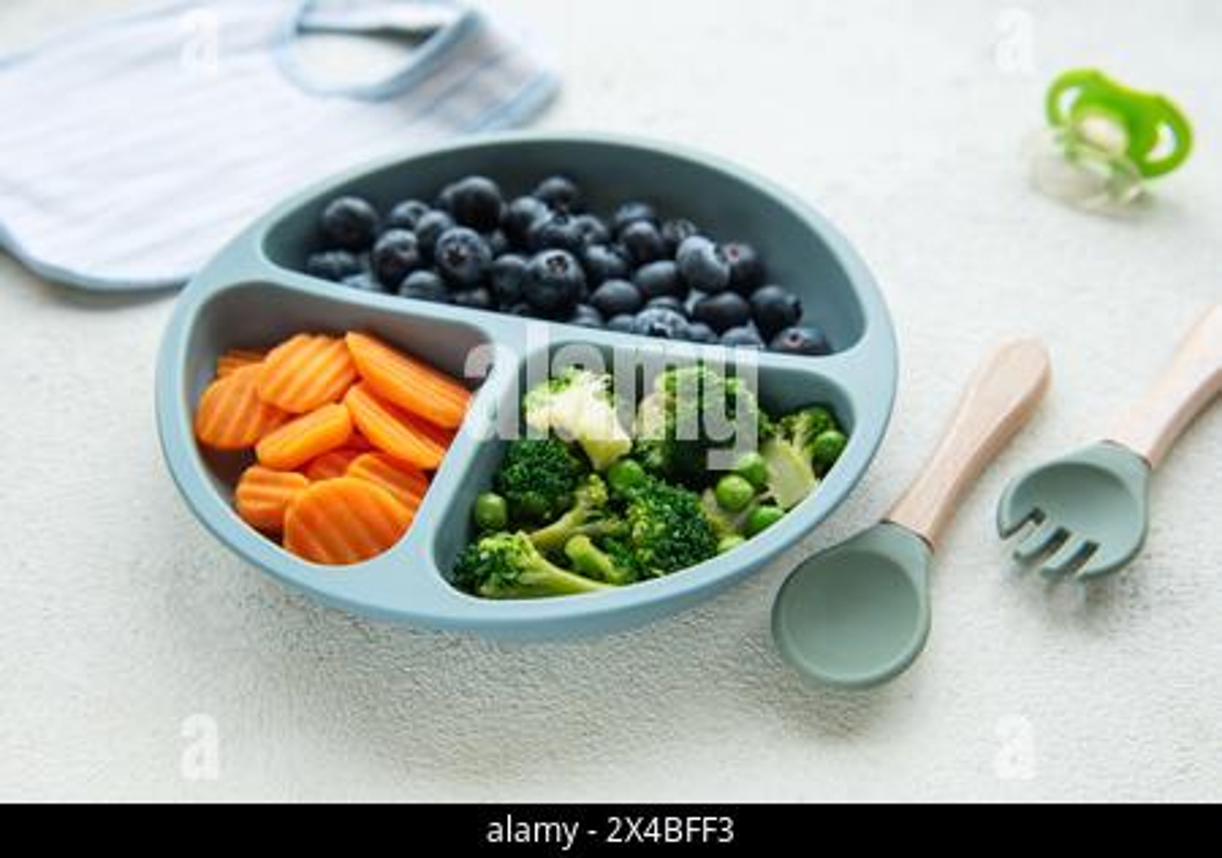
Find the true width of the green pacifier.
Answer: It measures about 1.7 inches.
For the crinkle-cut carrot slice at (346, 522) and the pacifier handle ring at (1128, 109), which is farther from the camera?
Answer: The pacifier handle ring is further away.
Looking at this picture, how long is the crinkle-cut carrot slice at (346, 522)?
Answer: I'd guess 1.3 inches.
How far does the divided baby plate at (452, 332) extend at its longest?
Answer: Best guess, 8.0 inches.
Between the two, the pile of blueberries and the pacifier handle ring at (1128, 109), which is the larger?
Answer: That's the pile of blueberries.
